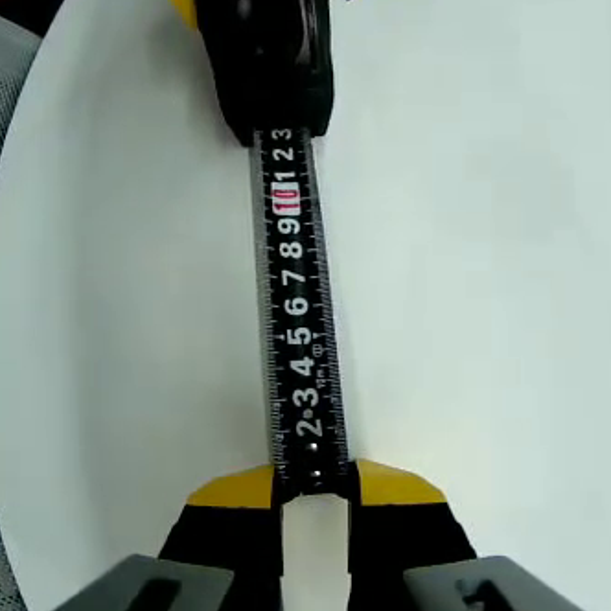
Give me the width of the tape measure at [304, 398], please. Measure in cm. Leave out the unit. 2.3
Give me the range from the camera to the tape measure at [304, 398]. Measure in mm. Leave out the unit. 119
